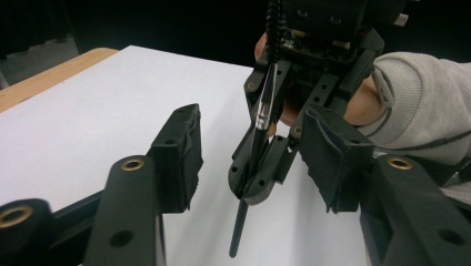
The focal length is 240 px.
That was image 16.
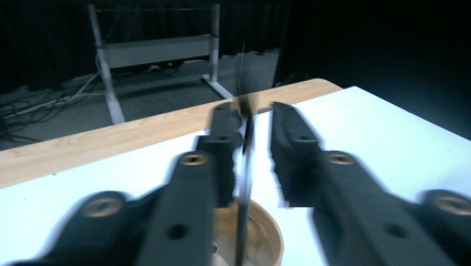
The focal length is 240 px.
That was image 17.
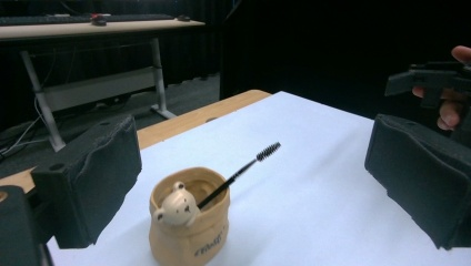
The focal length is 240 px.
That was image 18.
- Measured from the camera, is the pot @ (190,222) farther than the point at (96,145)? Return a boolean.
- True
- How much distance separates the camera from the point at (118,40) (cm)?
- 103.3 centimeters.
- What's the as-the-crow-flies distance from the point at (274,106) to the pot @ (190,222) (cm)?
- 46.1 centimeters.
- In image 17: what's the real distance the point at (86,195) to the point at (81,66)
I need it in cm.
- 182.7 centimeters.
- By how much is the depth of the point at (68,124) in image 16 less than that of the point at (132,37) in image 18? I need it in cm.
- 73.6 centimeters.
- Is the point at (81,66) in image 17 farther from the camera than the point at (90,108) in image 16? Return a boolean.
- True
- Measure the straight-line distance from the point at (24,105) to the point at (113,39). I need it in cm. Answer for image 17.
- 69.8 centimeters.
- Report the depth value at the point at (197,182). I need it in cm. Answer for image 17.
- 6.8 centimeters.
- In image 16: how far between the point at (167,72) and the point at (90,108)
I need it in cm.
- 16.3 centimeters.
